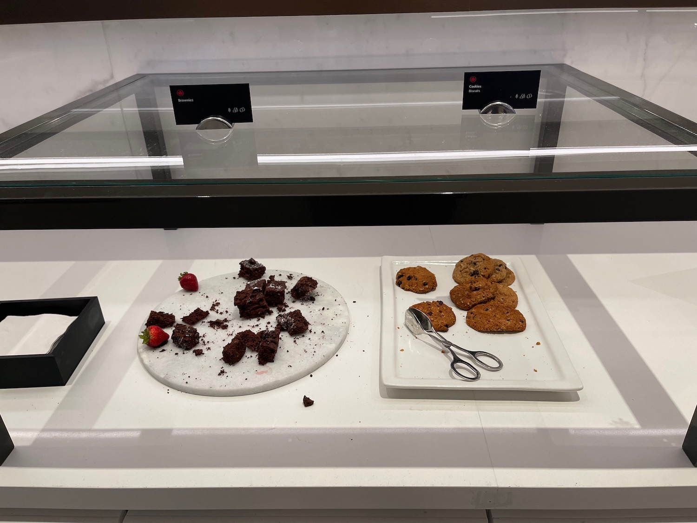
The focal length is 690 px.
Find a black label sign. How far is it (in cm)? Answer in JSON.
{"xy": [211, 102], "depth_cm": 78.8}
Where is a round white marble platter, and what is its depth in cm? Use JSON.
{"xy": [248, 367], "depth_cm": 98.1}
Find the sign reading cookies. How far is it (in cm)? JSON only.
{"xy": [501, 89], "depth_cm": 81.4}
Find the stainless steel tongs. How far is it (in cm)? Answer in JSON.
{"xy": [427, 328], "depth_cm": 102.1}
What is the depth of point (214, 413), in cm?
93.4
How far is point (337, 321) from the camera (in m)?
1.066
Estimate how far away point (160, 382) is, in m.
0.981
